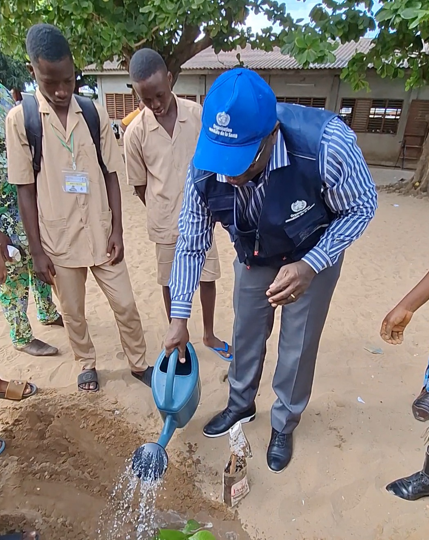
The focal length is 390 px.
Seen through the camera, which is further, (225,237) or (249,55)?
(249,55)

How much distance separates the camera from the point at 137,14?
5112 mm

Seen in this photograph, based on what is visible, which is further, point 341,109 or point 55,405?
point 341,109

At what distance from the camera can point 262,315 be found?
6.00ft

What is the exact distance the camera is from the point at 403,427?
2.17 metres

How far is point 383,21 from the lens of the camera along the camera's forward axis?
447cm

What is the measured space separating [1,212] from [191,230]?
130cm

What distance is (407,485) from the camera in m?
1.78

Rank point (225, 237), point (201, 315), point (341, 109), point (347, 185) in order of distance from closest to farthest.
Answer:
point (347, 185) < point (201, 315) < point (225, 237) < point (341, 109)

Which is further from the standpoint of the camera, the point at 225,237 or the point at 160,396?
the point at 225,237

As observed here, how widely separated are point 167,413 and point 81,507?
68 centimetres

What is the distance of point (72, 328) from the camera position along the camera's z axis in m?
2.26

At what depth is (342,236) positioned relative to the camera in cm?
143

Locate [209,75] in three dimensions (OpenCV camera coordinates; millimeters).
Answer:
(-165, -6058, 12330)

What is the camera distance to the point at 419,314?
3.28 metres

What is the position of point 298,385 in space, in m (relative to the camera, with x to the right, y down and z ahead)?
(0.39, 0.53, 1.82)

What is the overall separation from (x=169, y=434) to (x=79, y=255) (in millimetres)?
1046

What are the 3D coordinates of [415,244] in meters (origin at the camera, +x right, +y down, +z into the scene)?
(2.56, -0.33, 5.01)

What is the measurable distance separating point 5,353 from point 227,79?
2375 millimetres

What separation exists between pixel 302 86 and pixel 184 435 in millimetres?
11560

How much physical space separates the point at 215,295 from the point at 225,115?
1.67m

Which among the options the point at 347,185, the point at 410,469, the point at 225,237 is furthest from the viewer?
the point at 225,237

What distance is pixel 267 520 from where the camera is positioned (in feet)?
5.56
